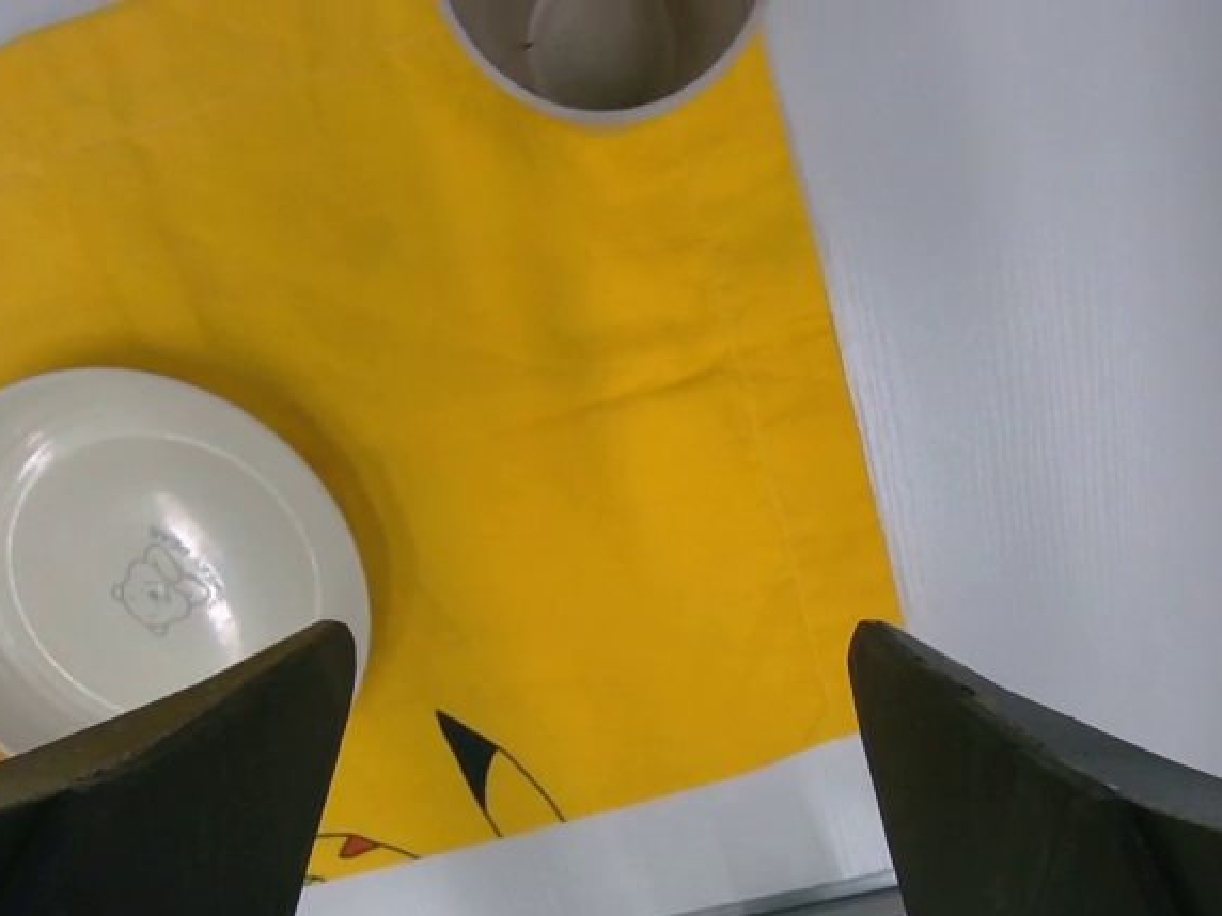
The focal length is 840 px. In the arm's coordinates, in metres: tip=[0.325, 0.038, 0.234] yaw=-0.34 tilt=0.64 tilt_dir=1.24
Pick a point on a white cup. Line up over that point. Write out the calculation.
White cup: pixel (592, 62)
Spot straight below the gripper: (605, 450)
Error right in the image ≈ -0.007 m
Error up in the image ≈ 0.151 m
Image right, in the arm's axes = (cos(yaw), sin(yaw)) = (cos(-0.34), sin(-0.34)) = (0.943, -0.333)
Image up, in the arm's axes = (-sin(yaw), cos(yaw)) = (0.333, 0.943)
Move = error right × image right + error up × image up = -0.007 × (0.943, -0.333) + 0.151 × (0.333, 0.943) = (0.044, 0.145) m
New position = tip + move = (0.325, 0.038) + (0.044, 0.145) = (0.369, 0.183) m
Distance to move = √(0.044² + 0.145²) = 0.152 m
Lined up before the move (within 0.02 m)? 0.152 ≥ 0.02, so no
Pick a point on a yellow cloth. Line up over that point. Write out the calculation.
Yellow cloth: pixel (537, 336)
Spot straight below the gripper: (605, 450)
Error right in the image ≈ -0.029 m
Error up in the image ≈ 0.047 m
Image right, in the arm's axes = (cos(yaw), sin(yaw)) = (cos(-0.34), sin(-0.34)) = (0.943, -0.333)
Image up, in the arm's axes = (-sin(yaw), cos(yaw)) = (0.333, 0.943)
Move = error right × image right + error up × image up = -0.029 × (0.943, -0.333) + 0.047 × (0.333, 0.943) = (-0.012, 0.054) m
New position = tip + move = (0.325, 0.038) + (-0.012, 0.054) = (0.313, 0.092) m
Distance to move = √((-0.012)² + 0.054²) = 0.055 m
Lined up before the move (within 0.02 m)? 0.055 ≥ 0.02, so no
